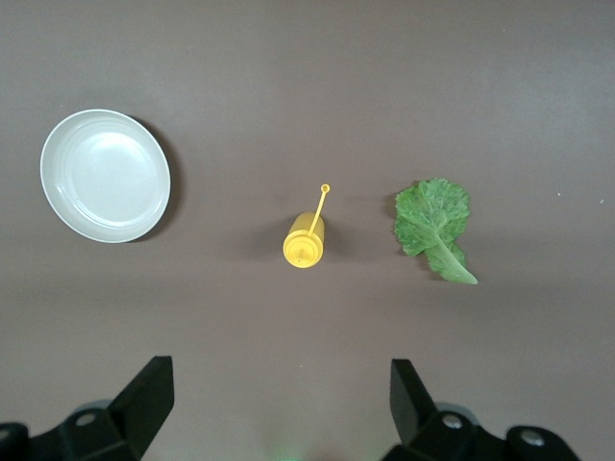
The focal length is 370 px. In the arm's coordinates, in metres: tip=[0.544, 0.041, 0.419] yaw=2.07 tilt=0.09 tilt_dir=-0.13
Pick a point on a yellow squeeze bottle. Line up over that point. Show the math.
Yellow squeeze bottle: at (304, 242)
Going straight down, the gripper lands at: (310, 240)
Gap right in the picture ≈ -0.007 m
Gap up in the picture ≈ -0.002 m
Picture right, in the arm's axes = (cos(yaw), sin(yaw)) = (cos(2.07), sin(2.07)) = (-0.479, 0.878)
Picture up, in the arm's axes = (-sin(yaw), cos(yaw)) = (-0.878, -0.479)
Move = gap right × picture right + gap up × picture up = -0.007 × (-0.479, 0.878) + (-0.002) × (-0.878, -0.479) = (0.005, -0.005) m
New position = tip + move = (0.544, 0.041) + (0.005, -0.005) = (0.549, 0.036) m
Length of the move = √(0.005² + (-0.005)²) = 0.007 m
Lined up already (within 0.02 m)? 0.007 < 0.02, so yes
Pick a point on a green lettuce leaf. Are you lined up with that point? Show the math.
Green lettuce leaf: at (432, 206)
Going straight down, the gripper lands at: (310, 240)
Gap right in the picture ≈ 0.176 m
Gap up in the picture ≈ 0.021 m
Picture right, in the arm's axes = (cos(yaw), sin(yaw)) = (cos(2.07), sin(2.07)) = (-0.479, 0.878)
Picture up, in the arm's axes = (-sin(yaw), cos(yaw)) = (-0.878, -0.479)
Move = gap right × picture right + gap up × picture up = 0.176 × (-0.479, 0.878) + 0.021 × (-0.878, -0.479) = (-0.103, 0.144) m
New position = tip + move = (0.544, 0.041) + (-0.103, 0.144) = (0.441, 0.185) m
Length of the move = √((-0.103)² + 0.144²) = 0.177 m
Lined up (within 0.02 m)? 0.177 ≥ 0.02, so no
